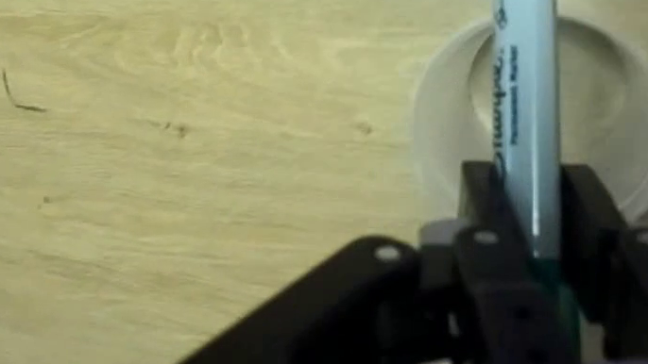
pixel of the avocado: Not found.
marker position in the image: (x=528, y=60)
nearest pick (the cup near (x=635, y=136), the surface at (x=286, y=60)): The cup near (x=635, y=136).
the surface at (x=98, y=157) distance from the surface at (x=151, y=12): 11.5 cm.
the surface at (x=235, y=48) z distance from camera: 41.1 cm.
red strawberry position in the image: Red strawberry not found.
